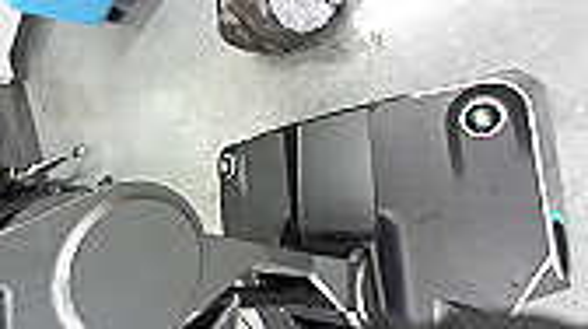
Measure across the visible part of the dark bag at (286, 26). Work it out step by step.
True size: about 28.1 cm
Edges: (218, 26), (327, 26)
Size in the image = 327 - 218 = 109 px
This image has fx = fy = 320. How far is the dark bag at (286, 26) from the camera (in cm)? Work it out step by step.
Distance = focal length * true size / size in the image = 320 * 28.1 / 109 = 82.5 cm
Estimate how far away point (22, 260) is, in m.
0.22
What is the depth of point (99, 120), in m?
1.74
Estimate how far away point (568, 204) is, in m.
0.60
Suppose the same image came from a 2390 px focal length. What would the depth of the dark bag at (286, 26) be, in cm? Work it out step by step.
Distance = focal length * true size / size in the image = 2390 * 28.1 / 109 = 616.1 cm
